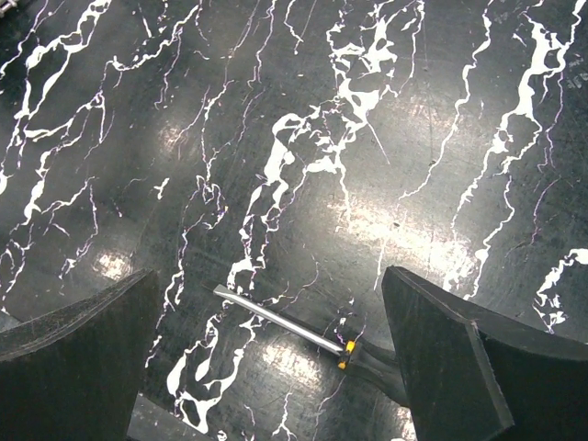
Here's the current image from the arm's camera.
The camera is separated from the screwdriver at column 282, row 322 by 24 cm.
In terms of distance to the camera, between the point at column 125, row 368 and the point at column 321, row 46 the larger belongs to the point at column 321, row 46.
The camera's distance to the point at column 76, row 220 comes out to 28 cm.
Measured from the camera, the farther of the point at column 480, row 320 and the point at column 221, row 137 is the point at column 221, row 137.
